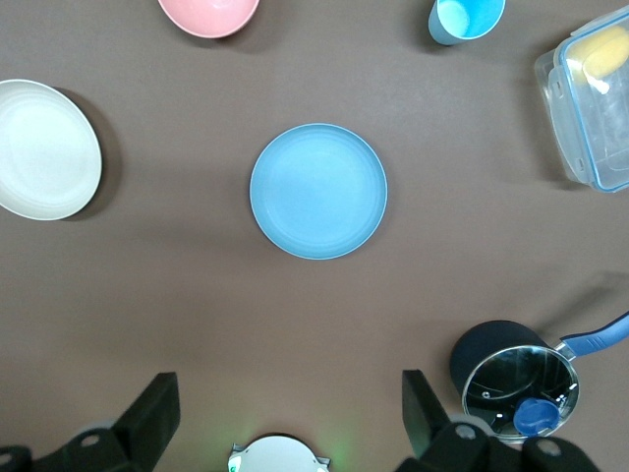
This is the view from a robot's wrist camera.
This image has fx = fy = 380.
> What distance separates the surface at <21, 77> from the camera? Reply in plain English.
Somewhere near 21.5 in.
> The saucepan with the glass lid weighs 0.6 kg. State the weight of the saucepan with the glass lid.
0.6 kg
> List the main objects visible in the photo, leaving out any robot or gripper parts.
Two plates, bowl, cup, lidded container, saucepan
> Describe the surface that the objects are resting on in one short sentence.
The objects are on a plain, smooth grey-brown surface.
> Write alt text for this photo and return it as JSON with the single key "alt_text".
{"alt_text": "Overhead view of plates, a bowl, a cup, a clear container and a lidded pan on a grey-brown surface, with dark gripper parts at the bottom edge."}
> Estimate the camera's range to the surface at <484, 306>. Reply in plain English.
That's 24.2 in.
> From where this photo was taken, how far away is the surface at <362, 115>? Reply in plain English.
21.5 in or so.
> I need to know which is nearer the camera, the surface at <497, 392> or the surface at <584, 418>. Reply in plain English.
The surface at <497, 392> sits closer.
